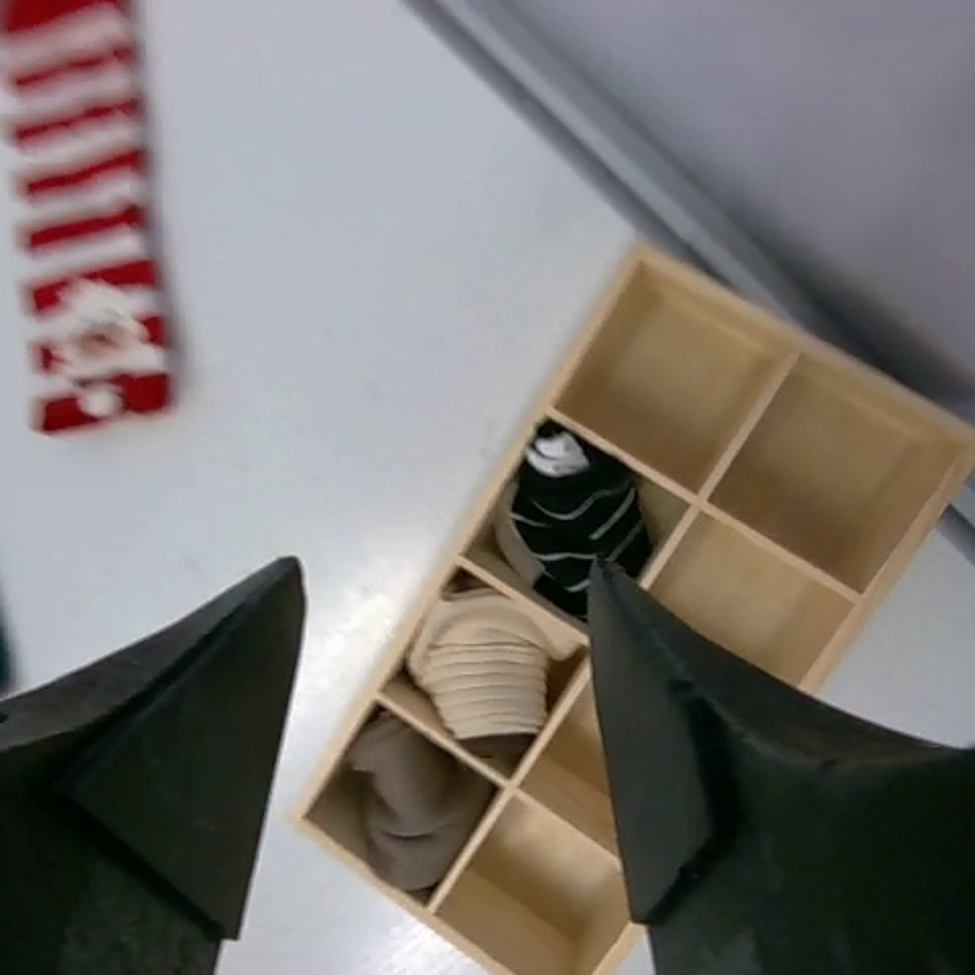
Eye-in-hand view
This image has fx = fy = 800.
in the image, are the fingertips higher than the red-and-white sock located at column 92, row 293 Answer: No.
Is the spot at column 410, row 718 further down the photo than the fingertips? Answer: Yes.
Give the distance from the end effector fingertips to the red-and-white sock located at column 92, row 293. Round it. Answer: Something like 37 cm.
